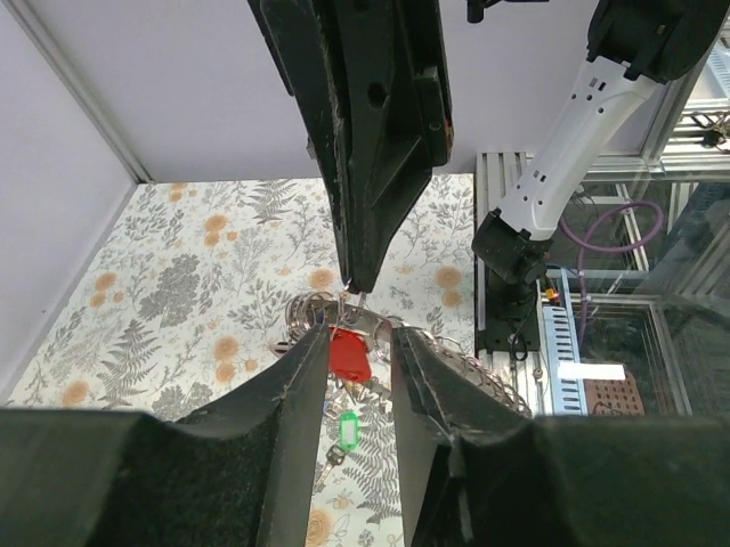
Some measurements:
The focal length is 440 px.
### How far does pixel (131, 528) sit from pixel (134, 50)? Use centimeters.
Best guess: 92.1 centimeters.

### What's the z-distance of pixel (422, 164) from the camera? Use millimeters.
The depth is 223 millimeters.

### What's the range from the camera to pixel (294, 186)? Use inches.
The camera is 34.2 inches from pixel (294, 186).

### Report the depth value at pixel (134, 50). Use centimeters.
Estimated at 75.8 centimeters.

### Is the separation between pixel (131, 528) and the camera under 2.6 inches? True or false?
true

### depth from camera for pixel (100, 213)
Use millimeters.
Pixel (100, 213) sits about 895 millimeters away.

